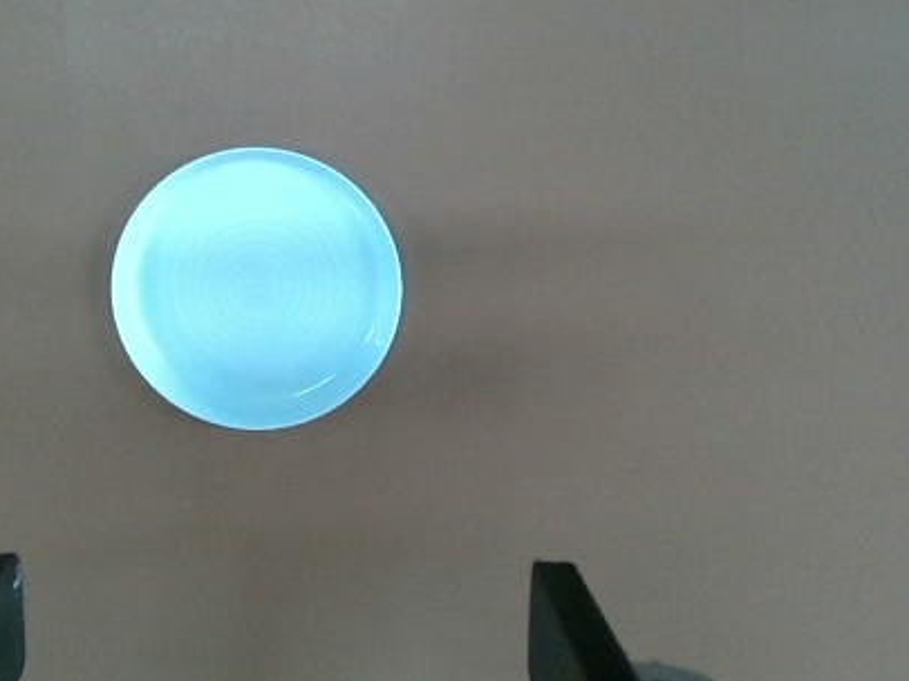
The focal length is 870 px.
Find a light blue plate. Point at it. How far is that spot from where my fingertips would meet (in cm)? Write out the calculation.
Where the fingertips would meet: pixel (284, 581), depth ≈ 16.4 cm
Light blue plate: pixel (258, 263), depth ≈ 56.5 cm
Ahead = object depth - fingertip depth = 56.5 - 16.4 = 40.1 cm
Right of the fingertips ≈ -4.3 cm
Down from the fingertips ≈ -6.1 cm
Distance = √(ahead² + right² + down²) = √(40.1² + (-4.3)² + (-6.1)²) = 40.8 cm
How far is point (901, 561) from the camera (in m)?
0.64
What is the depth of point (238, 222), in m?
0.56
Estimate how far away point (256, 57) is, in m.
0.54
